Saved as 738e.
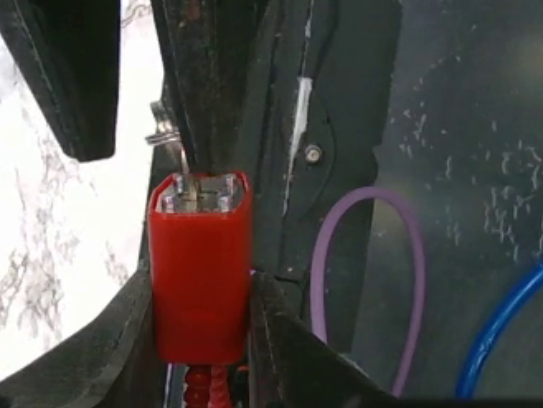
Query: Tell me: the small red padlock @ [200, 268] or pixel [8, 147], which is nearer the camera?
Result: the small red padlock @ [200, 268]
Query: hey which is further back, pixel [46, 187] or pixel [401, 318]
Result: pixel [401, 318]
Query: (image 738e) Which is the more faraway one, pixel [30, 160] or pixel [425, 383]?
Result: pixel [425, 383]
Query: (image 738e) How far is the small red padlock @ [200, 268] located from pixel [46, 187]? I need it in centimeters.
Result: 30.7 cm
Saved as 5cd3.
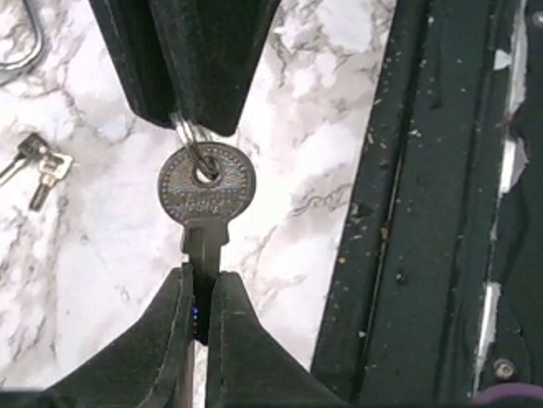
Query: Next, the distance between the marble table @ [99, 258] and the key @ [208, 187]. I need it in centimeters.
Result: 25.7 cm
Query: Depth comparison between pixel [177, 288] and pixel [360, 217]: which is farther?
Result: pixel [360, 217]
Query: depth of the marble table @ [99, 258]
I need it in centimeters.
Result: 38.3 cm
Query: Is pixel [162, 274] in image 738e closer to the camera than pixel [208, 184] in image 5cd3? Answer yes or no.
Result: yes
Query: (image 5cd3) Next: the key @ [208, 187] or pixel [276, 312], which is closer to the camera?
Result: the key @ [208, 187]
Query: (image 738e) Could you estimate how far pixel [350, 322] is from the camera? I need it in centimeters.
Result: 45.4 cm
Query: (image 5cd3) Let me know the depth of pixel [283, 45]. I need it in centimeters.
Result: 44.1 cm
